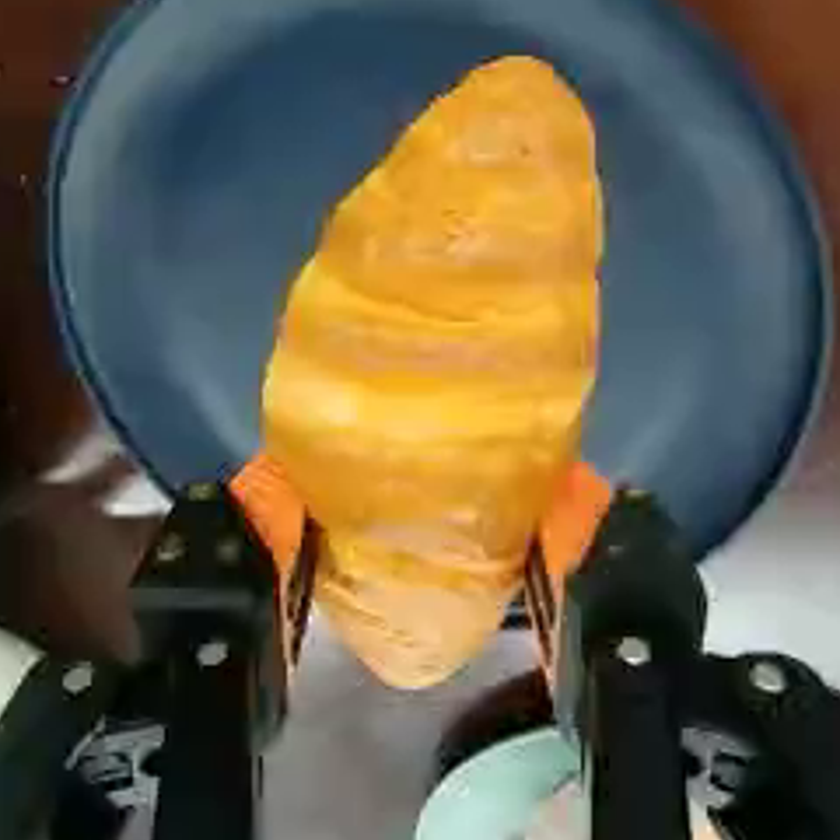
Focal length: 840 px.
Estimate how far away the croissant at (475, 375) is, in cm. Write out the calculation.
Actual size ~ 5.5 cm
Edges: (281, 321), (581, 405)
Size in pixels = sqrt((581 - 281)**2 + (405 - 321)**2) = 312 px
Depth = focal length * actual size / size in pixels = 840 * 5.5 / 312 = 14.8 cm
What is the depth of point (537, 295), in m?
0.137
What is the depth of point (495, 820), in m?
0.384
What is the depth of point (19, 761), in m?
0.111
